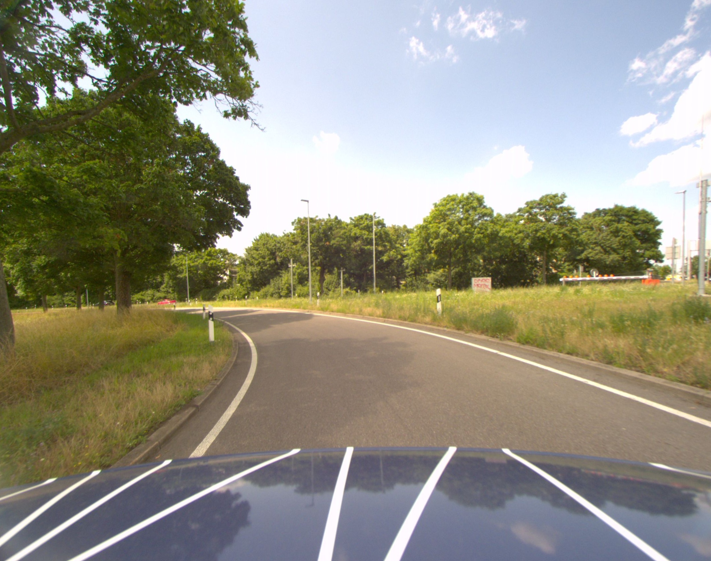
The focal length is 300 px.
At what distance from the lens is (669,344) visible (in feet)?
17.7

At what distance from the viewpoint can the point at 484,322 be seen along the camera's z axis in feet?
30.1

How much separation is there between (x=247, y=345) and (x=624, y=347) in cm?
963

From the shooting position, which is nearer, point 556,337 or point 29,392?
point 29,392

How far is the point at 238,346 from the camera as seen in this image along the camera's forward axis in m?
10.0

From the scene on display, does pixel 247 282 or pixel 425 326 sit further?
pixel 247 282

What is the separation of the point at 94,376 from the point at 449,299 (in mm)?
18850

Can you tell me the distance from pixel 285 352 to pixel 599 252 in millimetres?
47377

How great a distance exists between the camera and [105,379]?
5.60 m

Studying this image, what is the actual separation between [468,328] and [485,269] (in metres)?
45.3

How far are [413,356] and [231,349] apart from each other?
5.32 m

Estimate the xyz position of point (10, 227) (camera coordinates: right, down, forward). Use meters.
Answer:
(-9.86, -1.49, 8.56)

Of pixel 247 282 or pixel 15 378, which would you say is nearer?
pixel 15 378

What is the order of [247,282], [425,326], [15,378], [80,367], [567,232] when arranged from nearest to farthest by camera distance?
[15,378] → [80,367] → [425,326] → [567,232] → [247,282]

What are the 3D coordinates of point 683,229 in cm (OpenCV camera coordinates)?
(2805, -429, 2676)

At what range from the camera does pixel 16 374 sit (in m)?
4.89

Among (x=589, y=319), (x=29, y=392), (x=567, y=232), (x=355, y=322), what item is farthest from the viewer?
(x=567, y=232)

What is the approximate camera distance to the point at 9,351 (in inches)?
197

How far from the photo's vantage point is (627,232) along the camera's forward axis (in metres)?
42.3

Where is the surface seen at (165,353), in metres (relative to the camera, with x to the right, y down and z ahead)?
(-5.05, 1.95, 7.88)

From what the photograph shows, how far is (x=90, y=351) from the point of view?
7017 mm

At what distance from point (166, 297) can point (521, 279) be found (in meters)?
71.5

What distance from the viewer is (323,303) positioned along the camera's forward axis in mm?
24578
